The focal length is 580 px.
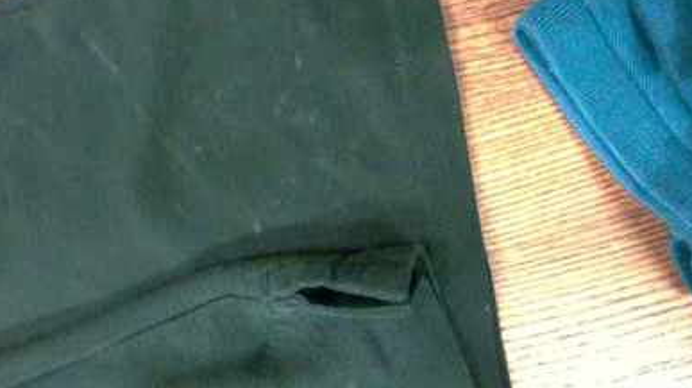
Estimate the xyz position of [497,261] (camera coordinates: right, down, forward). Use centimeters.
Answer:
(5.1, 2.3, 20.1)

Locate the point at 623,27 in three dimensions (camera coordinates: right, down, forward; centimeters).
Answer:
(8.7, -5.2, 19.1)

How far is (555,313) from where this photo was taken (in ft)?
0.66

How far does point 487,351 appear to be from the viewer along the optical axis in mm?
199

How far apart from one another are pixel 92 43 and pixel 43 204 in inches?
2.28

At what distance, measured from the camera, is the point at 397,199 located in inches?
7.82

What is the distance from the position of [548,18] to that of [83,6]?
0.503 ft

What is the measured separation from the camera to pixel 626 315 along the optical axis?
0.20 meters

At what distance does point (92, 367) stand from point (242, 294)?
0.194 feet

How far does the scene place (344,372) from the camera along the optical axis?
196 millimetres

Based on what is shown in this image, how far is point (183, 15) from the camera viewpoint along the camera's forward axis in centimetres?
19.6

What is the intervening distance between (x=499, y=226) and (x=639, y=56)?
0.225 feet

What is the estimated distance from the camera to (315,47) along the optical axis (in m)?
0.20

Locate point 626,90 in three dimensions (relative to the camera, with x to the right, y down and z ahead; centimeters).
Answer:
(9.0, -3.3, 19.4)

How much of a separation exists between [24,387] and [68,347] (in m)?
0.02

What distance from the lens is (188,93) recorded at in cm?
19.6

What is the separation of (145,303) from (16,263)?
4.8 centimetres

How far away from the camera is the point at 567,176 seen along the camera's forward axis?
0.20 m
